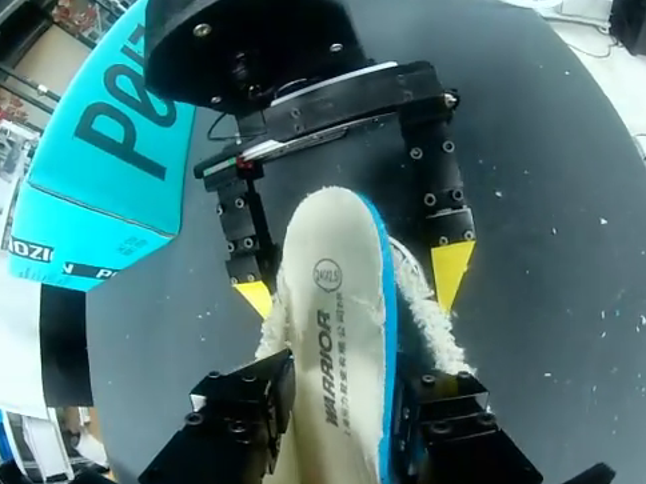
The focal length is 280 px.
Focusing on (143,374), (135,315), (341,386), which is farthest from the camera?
(135,315)

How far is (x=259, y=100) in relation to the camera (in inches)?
4.45

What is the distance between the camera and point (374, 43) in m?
0.203

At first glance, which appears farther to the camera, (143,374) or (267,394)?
(143,374)

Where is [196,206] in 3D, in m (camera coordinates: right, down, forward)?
(-0.114, -0.033, 0.236)

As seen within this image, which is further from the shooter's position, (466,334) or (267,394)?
(466,334)

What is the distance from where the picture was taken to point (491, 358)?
117 millimetres

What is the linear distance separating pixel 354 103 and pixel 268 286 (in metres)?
0.093

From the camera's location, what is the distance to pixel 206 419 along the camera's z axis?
6.6 centimetres

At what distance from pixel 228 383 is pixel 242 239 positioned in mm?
75

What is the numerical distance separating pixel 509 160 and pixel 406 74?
3.61 inches

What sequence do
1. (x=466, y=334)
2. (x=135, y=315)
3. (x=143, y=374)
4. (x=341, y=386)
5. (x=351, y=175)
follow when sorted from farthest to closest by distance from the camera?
(x=135, y=315) → (x=143, y=374) → (x=351, y=175) → (x=466, y=334) → (x=341, y=386)

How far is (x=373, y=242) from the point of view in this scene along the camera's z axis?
9.9 cm

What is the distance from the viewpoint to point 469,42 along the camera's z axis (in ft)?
0.545

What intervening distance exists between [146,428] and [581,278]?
400mm

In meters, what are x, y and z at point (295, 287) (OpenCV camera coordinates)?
(-0.012, 0.020, 0.120)

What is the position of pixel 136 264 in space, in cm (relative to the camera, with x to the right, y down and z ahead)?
(-20.8, 2.2, 26.4)

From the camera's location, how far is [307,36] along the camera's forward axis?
74mm

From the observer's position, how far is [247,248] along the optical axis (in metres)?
0.139

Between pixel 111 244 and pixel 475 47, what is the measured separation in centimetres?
36.3

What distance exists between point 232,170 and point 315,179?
6.7cm

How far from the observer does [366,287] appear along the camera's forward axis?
99 millimetres

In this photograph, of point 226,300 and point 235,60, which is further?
point 226,300
